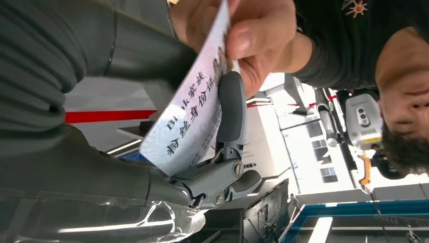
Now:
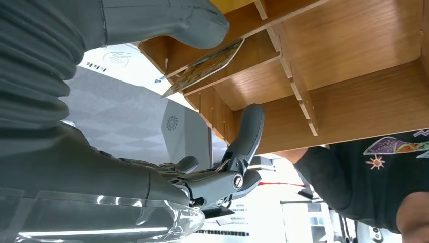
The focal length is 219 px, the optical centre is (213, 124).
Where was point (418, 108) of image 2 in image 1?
out of view
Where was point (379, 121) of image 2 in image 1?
out of view
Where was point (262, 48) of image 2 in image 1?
out of view
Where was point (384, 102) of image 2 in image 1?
out of view
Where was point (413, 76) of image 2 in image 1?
out of view
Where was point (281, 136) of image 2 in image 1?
out of view
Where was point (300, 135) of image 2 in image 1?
out of view
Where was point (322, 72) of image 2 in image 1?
out of view
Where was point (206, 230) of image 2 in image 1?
hidden
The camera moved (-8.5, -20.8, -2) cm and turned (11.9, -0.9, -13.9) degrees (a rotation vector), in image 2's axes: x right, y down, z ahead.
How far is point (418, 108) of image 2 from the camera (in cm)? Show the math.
Match in image 1: out of view, so can't triangulate
Depth by eye ≈ 18.3 cm
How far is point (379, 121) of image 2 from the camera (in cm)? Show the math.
Match in image 1: out of view, so can't triangulate
Depth by eye ≈ 19.5 cm
